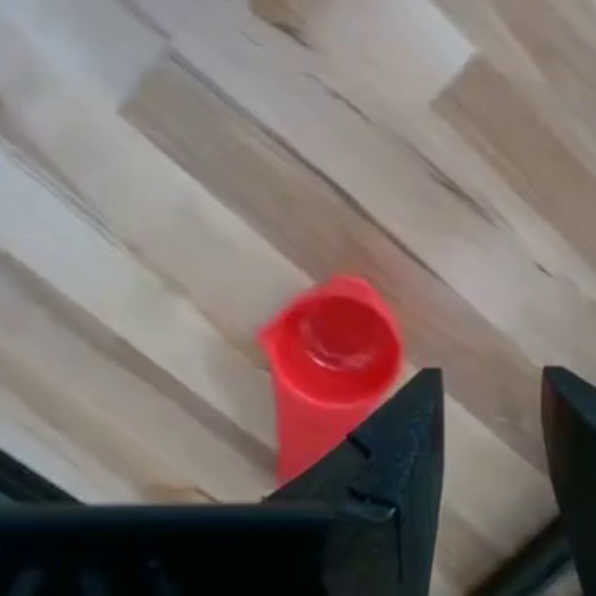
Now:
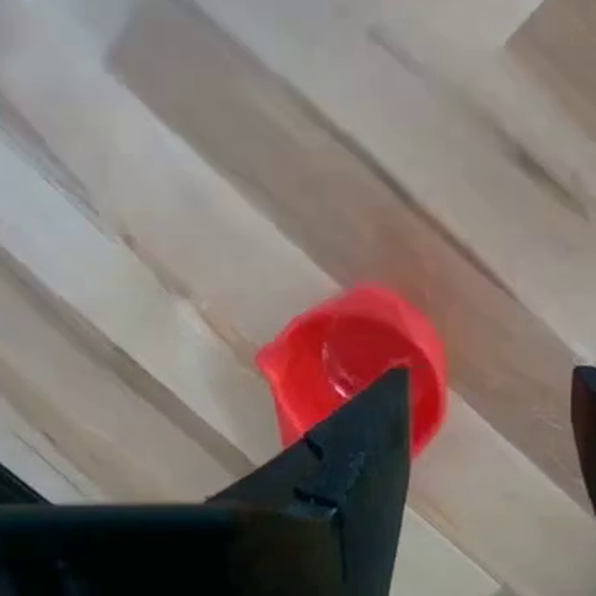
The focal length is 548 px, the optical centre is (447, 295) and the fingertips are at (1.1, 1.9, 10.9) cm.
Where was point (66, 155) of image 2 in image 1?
[81, 182]
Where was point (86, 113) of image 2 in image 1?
[101, 149]
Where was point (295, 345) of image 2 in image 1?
[288, 325]
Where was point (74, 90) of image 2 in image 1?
[91, 131]
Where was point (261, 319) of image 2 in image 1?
[250, 311]
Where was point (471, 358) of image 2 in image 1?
[414, 329]
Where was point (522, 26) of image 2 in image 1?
[442, 94]
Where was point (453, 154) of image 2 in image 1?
[397, 181]
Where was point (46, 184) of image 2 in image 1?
[61, 205]
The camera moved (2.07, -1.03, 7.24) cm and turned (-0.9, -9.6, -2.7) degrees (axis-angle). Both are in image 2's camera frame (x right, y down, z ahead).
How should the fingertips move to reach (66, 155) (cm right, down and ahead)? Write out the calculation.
Same point in image 1: (81, 182)
Lens distortion: small
Corrected for the turn = (81, 182) rotated by (0.9, 9.6, 2.7) degrees = (206, 170)
Parallax in x = 206 - 66 = 140 px
Pixels from centre = 206 - 447 = -241 px
Depth = (focal length * move right - pixels from centre * move ahead) / parallax = (548 * 2.07 - (-241) * 7.24) / 140 = (1134.36 - (-1744.84)) / 140 = 2879.2 / 140 = 20.6 cm
Right of the camera: about -14.6 cm
Down from the camera: about -5.3 cm
Offset = (right, down, depth) - fingertips = (-14.6, -5.3, 20.6) - (1.1, 1.9, 10.9) = (-15.7, -7.2, 9.7) cm
Is that point where the fingertips would close? no
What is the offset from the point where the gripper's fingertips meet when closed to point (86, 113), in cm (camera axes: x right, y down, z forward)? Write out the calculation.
Same point in image 1: (101, 149)
Lens distortion: small
Corrected for the turn = (101, 149) rotated by (0.9, 9.6, 2.7) degrees = (224, 139)
Parallax in x = 224 - 86 = 138 px
Pixels from centre = 224 - 447 = -223 px
Depth = (focal length * move right - pixels from centre * move ahead) / parallax = (548 * 2.07 - (-223) * 7.24) / 138 = (1134.36 - (-1614.52)) / 138 = 2748.88 / 138 = 19.9 cm
Right of the camera: about -13.3 cm
Down from the camera: about -6.7 cm
Offset = (right, down, depth) - fingertips = (-13.3, -6.7, 19.9) - (1.1, 1.9, 10.9) = (-14.4, -8.6, 9.0) cm
Is that point where the fingertips would close? no
